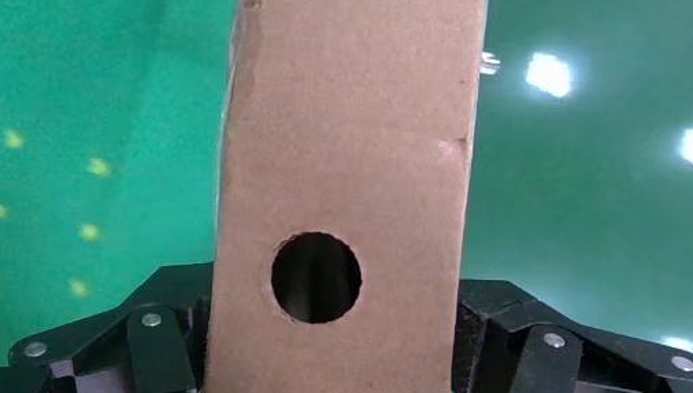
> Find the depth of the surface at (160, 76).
527 mm
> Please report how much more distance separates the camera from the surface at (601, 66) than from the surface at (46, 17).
292 mm
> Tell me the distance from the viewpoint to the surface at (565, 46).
758 mm
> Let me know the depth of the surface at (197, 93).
541 mm
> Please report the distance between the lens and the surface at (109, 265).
488 mm
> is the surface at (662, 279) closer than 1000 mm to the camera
Yes
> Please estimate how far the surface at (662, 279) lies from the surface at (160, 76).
642 mm
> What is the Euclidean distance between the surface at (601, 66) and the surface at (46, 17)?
632 mm
